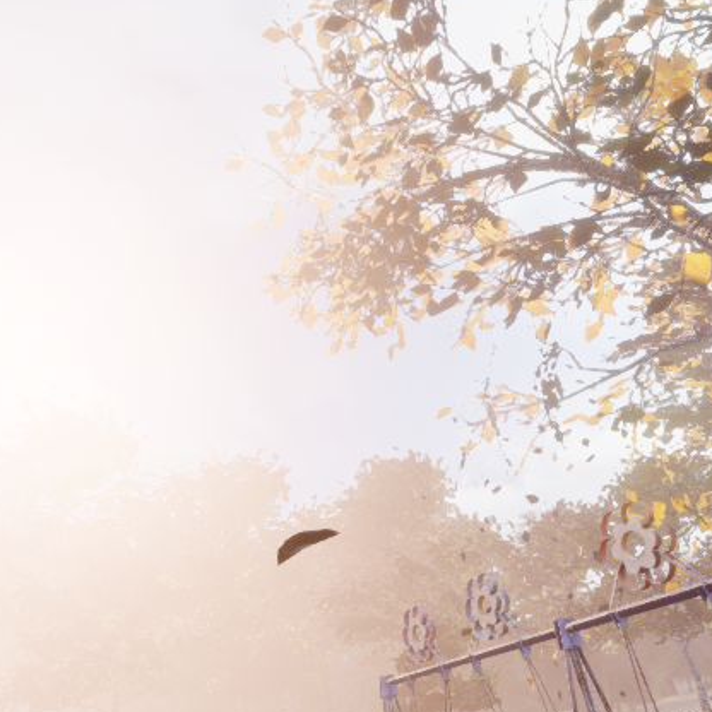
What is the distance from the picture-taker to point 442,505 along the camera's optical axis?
184 ft

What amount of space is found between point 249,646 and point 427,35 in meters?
81.4

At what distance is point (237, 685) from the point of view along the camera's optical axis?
7734 cm

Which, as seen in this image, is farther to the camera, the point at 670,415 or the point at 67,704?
the point at 67,704

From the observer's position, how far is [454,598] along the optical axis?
43.5 meters

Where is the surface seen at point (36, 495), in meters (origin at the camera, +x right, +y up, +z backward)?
(-39.98, -17.95, -71.57)

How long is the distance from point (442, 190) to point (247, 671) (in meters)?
80.1

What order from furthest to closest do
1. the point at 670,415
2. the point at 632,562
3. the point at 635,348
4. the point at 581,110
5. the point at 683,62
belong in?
the point at 635,348, the point at 670,415, the point at 581,110, the point at 683,62, the point at 632,562

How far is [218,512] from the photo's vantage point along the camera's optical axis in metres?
65.5

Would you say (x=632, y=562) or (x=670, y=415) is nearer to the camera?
(x=632, y=562)

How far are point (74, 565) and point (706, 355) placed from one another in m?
62.8

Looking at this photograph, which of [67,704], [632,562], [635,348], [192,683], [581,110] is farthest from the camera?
[192,683]

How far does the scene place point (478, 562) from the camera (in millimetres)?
48484

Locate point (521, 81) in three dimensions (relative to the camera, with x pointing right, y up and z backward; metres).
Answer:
(4.32, 7.03, -14.38)

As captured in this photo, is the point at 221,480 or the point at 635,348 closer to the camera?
the point at 635,348

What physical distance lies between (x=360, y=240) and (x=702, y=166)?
13035 millimetres

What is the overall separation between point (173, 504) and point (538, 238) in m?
57.8

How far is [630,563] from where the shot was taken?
23.1 feet

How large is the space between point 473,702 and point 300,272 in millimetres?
28823

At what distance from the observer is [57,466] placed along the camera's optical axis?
6710 centimetres

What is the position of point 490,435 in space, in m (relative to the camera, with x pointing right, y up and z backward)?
(5.13, -3.06, -20.17)

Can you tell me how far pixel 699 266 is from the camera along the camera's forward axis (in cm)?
1418

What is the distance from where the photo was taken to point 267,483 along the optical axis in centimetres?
7131
